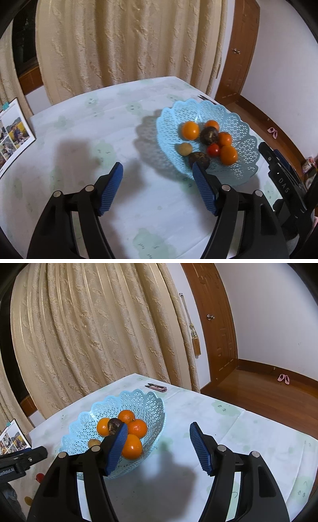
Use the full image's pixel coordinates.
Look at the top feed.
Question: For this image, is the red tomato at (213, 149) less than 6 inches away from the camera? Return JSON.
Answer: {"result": false}

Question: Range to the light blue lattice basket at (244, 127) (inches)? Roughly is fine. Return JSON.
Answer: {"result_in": 9}

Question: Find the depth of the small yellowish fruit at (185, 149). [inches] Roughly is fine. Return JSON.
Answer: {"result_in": 9}

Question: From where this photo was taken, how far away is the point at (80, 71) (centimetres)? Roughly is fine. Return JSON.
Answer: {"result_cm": 40}

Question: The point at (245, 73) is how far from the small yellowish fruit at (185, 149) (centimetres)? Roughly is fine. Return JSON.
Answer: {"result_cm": 228}

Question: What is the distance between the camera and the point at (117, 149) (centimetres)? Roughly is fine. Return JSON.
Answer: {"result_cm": 23}

